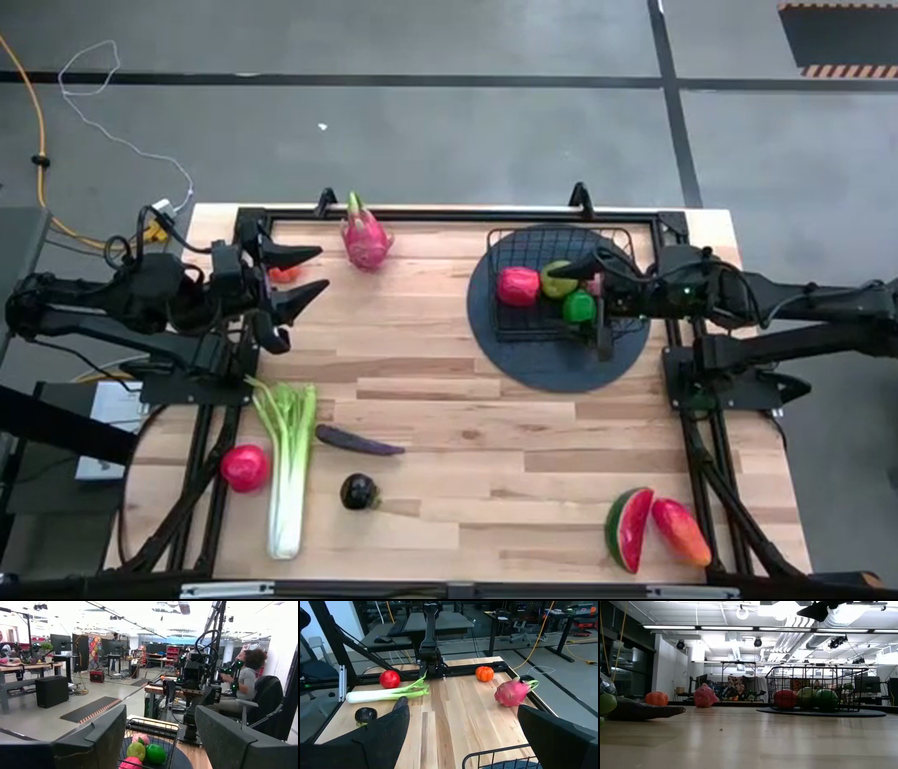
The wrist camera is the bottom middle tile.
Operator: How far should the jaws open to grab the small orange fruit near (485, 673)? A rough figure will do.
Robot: Approx. 3 inches
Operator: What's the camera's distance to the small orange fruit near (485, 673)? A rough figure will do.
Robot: Approx. 26 inches
